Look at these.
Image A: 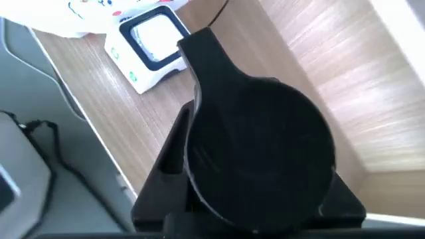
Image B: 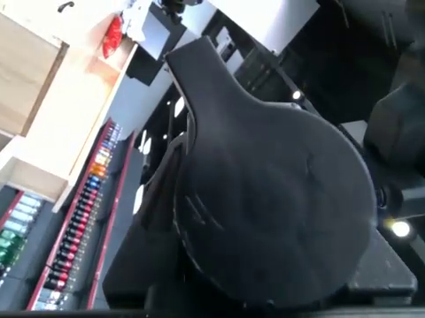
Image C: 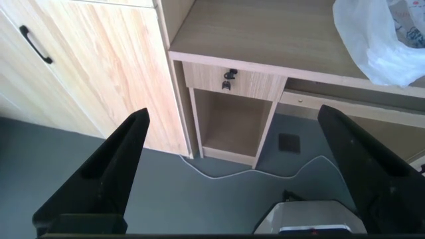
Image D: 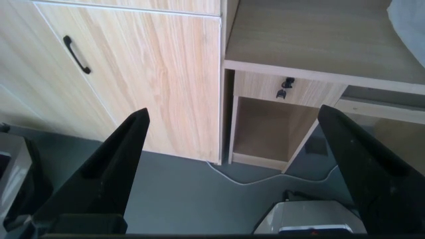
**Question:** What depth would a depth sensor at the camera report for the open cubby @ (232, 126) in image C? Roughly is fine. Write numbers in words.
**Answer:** one hundred thirteen centimetres

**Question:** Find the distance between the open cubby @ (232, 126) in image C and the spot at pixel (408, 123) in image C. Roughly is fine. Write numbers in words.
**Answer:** sixty-eight centimetres

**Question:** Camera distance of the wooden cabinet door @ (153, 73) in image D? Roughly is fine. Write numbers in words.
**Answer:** sixty-three centimetres

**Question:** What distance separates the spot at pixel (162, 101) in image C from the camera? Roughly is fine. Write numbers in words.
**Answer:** seventy-six centimetres

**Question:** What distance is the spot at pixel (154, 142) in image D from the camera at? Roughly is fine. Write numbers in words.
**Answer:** one hundred centimetres

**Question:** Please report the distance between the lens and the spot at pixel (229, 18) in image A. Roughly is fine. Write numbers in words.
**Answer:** forty-nine centimetres

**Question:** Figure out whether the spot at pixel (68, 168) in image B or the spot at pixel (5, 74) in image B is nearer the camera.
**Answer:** the spot at pixel (5, 74) in image B

